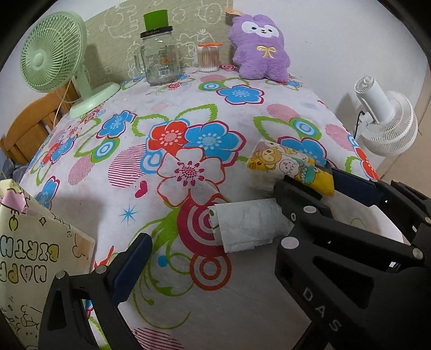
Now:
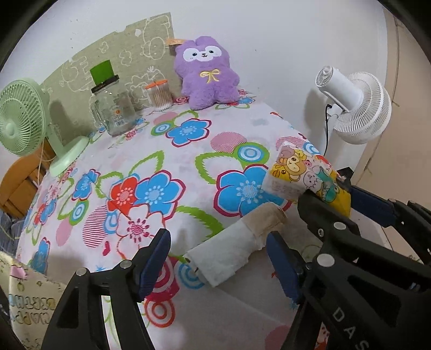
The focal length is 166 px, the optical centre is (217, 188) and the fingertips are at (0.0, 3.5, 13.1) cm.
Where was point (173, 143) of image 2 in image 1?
[227, 101]
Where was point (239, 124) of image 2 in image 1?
[291, 101]
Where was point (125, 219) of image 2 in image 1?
[172, 160]
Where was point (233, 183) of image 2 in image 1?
[293, 148]
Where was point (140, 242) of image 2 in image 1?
[193, 187]
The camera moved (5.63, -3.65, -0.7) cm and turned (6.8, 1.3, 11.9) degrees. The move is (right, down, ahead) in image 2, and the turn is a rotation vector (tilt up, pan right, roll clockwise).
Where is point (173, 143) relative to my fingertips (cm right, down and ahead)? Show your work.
Same point in image 1: (227, 101)
Lens distortion: large, but it mostly cancels out here
With the camera's turn undone = (227, 101) rotated by (-6.8, -1.3, -11.9) degrees = (208, 125)
Disparity in x = 208 - 173 = 35 px
Pixels from centre = 208 - 217 = -9 px
Depth = (focal length * move right - pixels from centre * move ahead) / disparity = (166 * 5.63 - (-9) * (-0.7)) / 35 = (934.58 - 6.3) / 35 = 928.28 / 35 = 26.5 cm
Right of the camera ≈ -7.3 cm
Down from the camera ≈ -7.5 cm
From the fingertips = (right, down, depth) - fingertips = (-7.3, -7.5, 26.5) - (0.0, 3.5, 13.1) = (-7.3, -11.0, 13.4) cm
Between the fingers? no
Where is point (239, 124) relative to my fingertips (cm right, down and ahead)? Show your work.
Same point in image 1: (291, 101)
Lens distortion: too large to triangulate
Depth ≈ 27.4 cm
Right of the camera ≈ 3.9 cm
Down from the camera ≈ -11.2 cm
From the fingertips = (right, down, depth) - fingertips = (3.9, -11.2, 27.4) - (0.0, 3.5, 13.1) = (3.9, -14.7, 14.3) cm
Between the fingers? no
